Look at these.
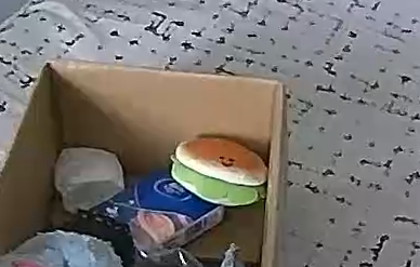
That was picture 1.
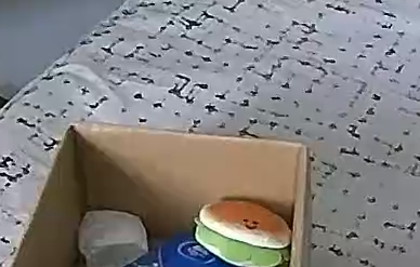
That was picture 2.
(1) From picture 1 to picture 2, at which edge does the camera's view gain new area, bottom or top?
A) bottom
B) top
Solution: B
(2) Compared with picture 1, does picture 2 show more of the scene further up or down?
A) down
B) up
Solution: B
